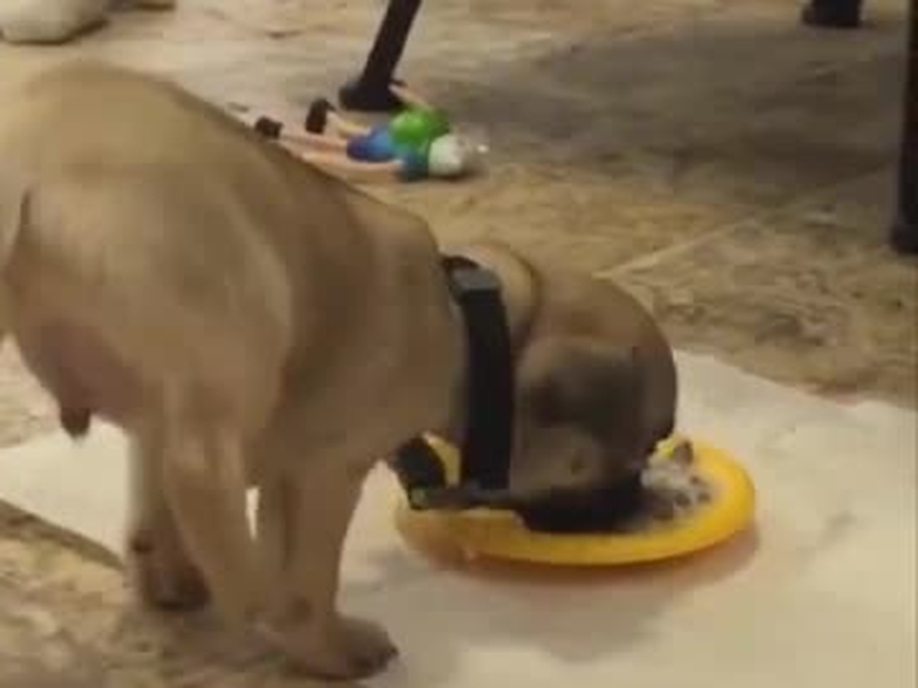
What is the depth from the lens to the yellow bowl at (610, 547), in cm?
163.0
